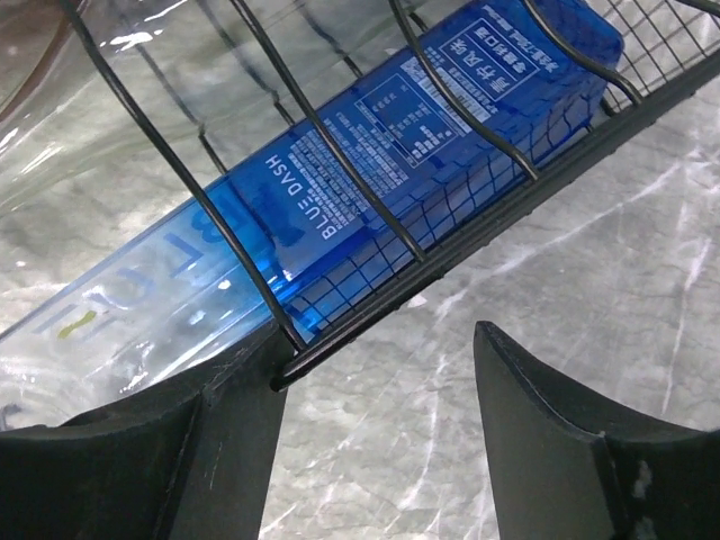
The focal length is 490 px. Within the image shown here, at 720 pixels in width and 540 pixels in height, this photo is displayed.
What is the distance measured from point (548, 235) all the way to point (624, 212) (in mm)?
47

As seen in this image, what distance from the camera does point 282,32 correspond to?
258mm

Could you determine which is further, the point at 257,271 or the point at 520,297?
the point at 520,297

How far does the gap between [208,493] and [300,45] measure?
0.761 ft

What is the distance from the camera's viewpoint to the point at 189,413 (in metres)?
0.08

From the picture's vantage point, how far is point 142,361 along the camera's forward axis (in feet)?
0.59

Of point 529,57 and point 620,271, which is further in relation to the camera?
point 620,271

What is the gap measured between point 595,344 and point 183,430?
0.24 meters

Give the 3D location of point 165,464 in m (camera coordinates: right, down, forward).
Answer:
(-0.028, 0.028, 0.072)

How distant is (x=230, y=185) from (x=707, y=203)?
0.26 metres

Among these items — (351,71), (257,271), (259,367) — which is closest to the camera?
(259,367)

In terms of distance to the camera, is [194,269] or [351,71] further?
[351,71]

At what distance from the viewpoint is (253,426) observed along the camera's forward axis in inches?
4.31

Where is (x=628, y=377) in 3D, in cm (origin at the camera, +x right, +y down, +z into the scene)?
(15.0, 6.0, 26.1)

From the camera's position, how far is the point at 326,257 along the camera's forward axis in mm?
179

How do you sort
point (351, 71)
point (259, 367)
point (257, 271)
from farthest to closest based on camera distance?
1. point (351, 71)
2. point (257, 271)
3. point (259, 367)

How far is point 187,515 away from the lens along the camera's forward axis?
7.9 cm

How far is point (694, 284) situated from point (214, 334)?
0.839ft

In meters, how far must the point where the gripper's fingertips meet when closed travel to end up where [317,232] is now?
0.05

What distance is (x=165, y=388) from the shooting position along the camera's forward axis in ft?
0.31

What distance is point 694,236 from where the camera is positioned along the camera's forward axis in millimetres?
261

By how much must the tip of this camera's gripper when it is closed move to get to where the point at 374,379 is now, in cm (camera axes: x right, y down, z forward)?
(0.1, 4.0, 11.1)

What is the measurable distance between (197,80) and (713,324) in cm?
31.4

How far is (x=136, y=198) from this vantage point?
0.26m

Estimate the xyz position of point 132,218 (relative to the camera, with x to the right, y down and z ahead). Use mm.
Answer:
(-116, -26, 259)

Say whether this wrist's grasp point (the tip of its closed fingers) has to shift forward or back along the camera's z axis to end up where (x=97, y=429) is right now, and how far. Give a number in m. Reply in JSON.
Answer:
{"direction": "back", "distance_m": 0.083}

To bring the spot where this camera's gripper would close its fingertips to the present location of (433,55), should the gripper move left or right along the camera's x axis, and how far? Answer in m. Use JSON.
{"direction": "right", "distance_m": 0.022}
